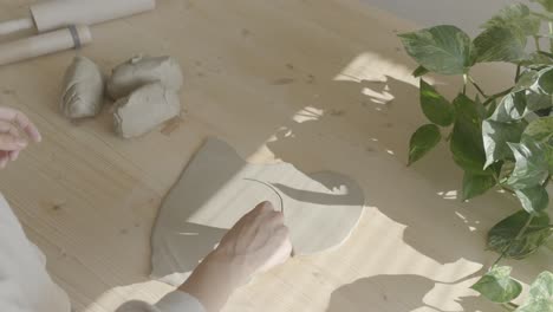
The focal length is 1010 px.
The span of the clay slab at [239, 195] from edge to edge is 0.17 m.
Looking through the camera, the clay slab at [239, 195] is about 1.36 m away.
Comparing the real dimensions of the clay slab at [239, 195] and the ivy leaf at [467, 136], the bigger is the clay slab.
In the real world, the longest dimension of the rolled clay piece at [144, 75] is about 0.10 m.
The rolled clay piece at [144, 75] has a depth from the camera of 1.43 m.
